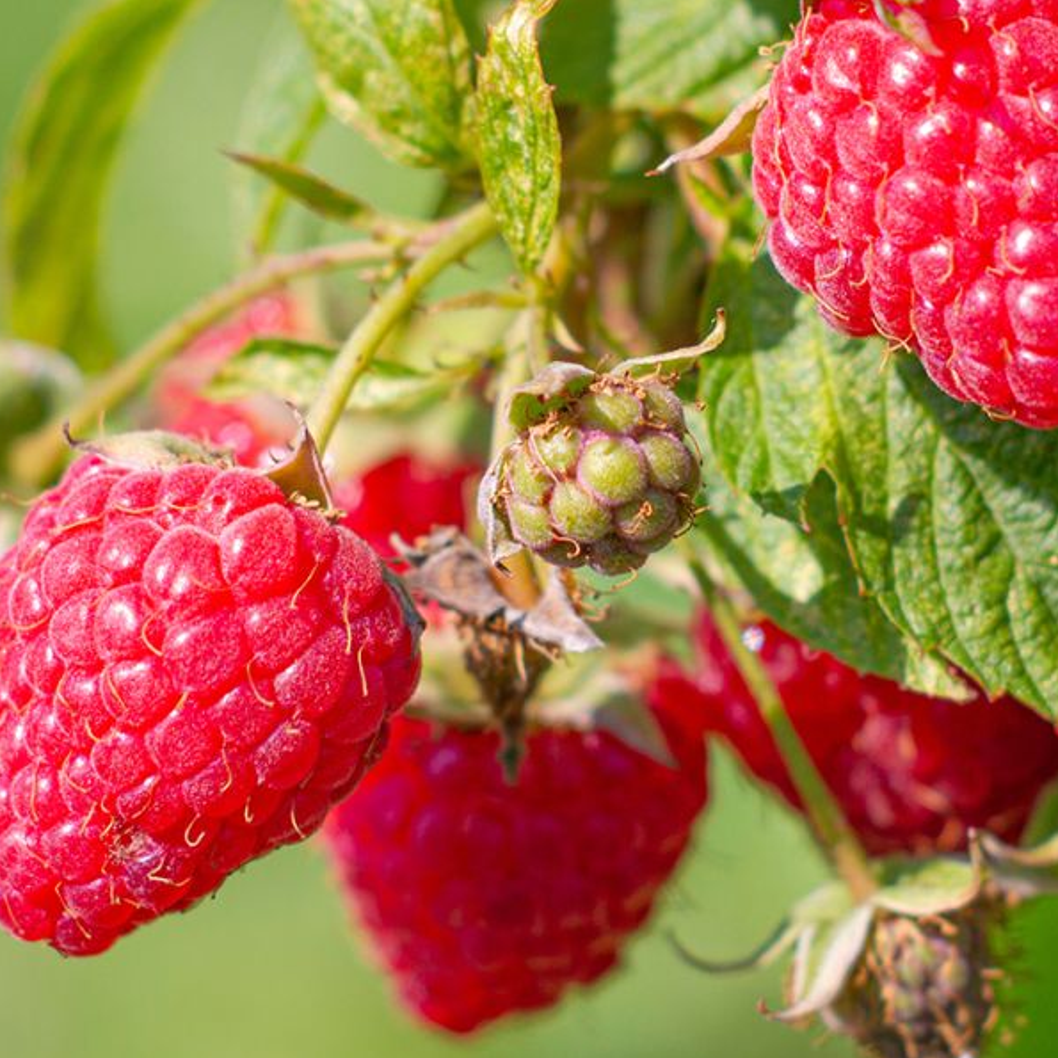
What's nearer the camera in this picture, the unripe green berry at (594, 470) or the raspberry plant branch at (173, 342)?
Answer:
The unripe green berry
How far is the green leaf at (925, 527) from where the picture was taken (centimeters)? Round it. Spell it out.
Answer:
Sixteen centimetres
